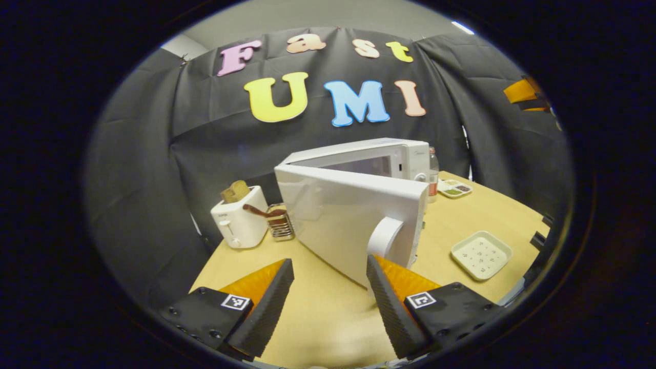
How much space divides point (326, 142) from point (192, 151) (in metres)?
0.774

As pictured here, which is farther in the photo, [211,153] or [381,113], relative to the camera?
[381,113]

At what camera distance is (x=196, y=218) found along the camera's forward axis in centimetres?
76.4

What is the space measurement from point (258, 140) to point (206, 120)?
364mm

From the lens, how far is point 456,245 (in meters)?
0.309

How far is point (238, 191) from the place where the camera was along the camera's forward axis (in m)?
0.532

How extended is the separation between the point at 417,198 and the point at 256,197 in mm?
567

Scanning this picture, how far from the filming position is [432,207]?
0.540 metres

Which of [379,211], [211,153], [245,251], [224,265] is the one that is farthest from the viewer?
[211,153]

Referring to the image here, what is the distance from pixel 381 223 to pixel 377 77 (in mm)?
1120

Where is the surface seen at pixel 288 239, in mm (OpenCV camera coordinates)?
(-137, 203, 537)

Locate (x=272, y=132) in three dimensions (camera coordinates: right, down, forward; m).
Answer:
(-0.285, -0.330, 0.777)

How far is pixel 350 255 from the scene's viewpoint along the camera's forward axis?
10.36 inches

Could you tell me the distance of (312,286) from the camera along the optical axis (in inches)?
12.58

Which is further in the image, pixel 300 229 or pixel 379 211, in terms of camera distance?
pixel 300 229

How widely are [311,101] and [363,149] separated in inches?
23.23

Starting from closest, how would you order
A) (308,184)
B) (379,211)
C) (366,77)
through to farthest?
(379,211)
(308,184)
(366,77)

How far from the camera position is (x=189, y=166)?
670 mm

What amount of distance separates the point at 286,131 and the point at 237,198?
19.04 inches

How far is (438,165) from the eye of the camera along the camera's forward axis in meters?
0.521

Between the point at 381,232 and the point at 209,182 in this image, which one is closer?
the point at 381,232

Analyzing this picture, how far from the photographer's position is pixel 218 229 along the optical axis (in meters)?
0.820

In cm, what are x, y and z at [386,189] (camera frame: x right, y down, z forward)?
(6.1, 0.2, 16.2)
